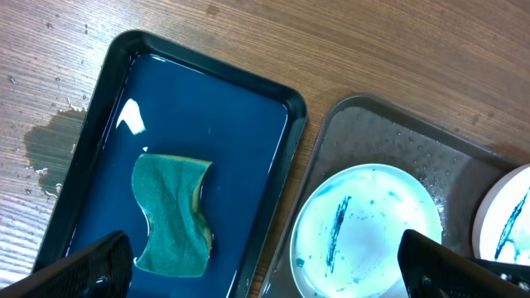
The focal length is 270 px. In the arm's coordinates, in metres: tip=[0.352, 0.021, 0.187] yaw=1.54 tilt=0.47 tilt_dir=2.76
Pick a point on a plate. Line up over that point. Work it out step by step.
Plate: at (370, 203)
Where the gripper would land: (233, 177)
Gap right in the picture ≈ 0.161 m
Gap up in the picture ≈ -0.033 m
Picture right, in the arm's axes = (cos(yaw), sin(yaw)) = (cos(1.54), sin(1.54)) = (0.031, 1.000)
Picture up, in the arm's axes = (-sin(yaw), cos(yaw)) = (-1.000, 0.031)
Move = gap right · picture right + gap up · picture up = 0.161 · (0.031, 1.000) + (-0.033) · (-1.000, 0.031) = (0.038, 0.160) m
Target = tip + move = (0.352, 0.021) + (0.038, 0.160) = (0.390, 0.181) m
Length of the move = √(0.038² + 0.160²) = 0.164 m
Lined up before moving (within 0.02 m)? 0.164 ≥ 0.02, so no
